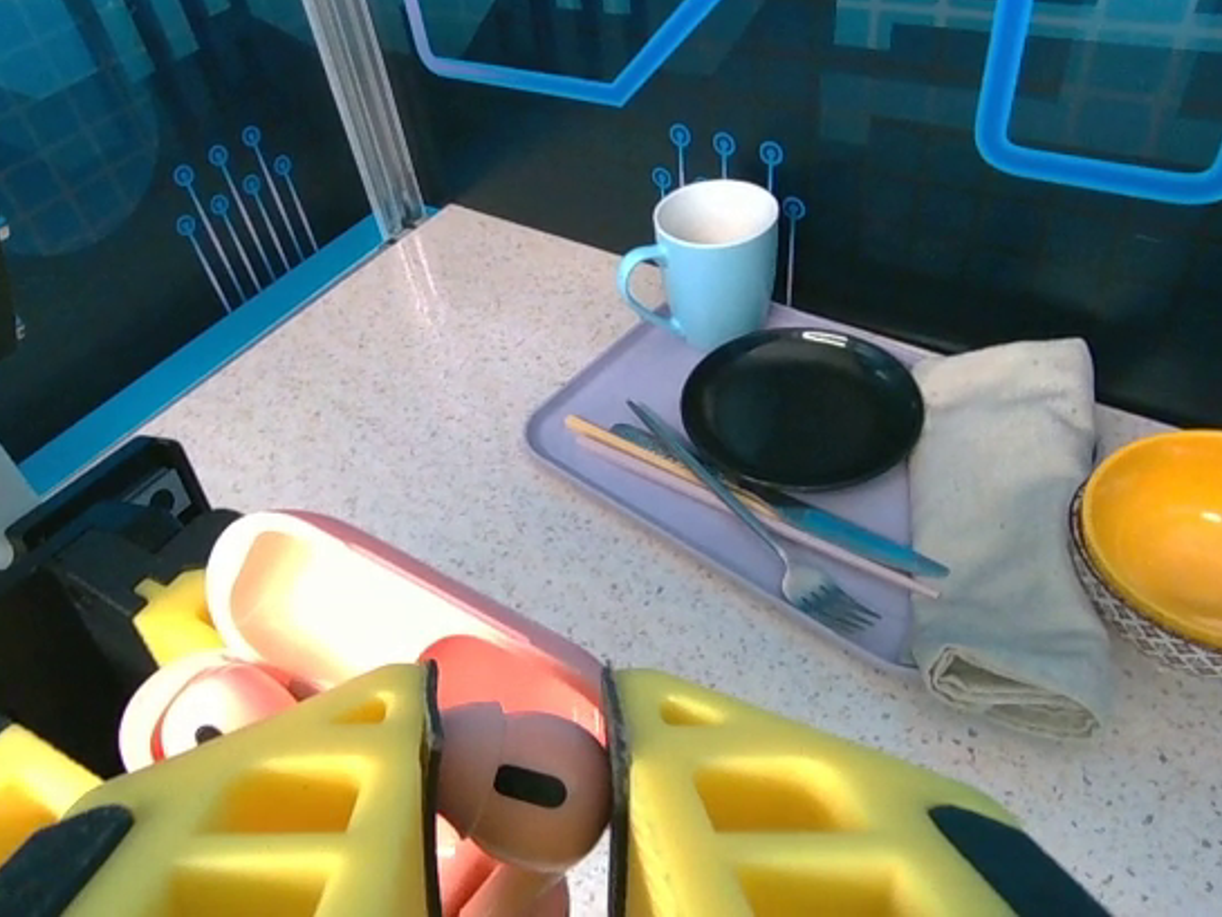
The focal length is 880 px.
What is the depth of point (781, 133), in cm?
59.6
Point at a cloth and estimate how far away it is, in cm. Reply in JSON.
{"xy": [1010, 646], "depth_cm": 39.6}
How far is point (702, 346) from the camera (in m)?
0.644
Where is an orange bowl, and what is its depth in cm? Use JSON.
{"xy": [1153, 501], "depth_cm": 43.1}
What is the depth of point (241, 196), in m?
0.799
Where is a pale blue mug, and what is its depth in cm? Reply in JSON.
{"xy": [716, 227], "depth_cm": 62.4}
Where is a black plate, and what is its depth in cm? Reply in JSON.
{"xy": [801, 411], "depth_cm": 57.3}
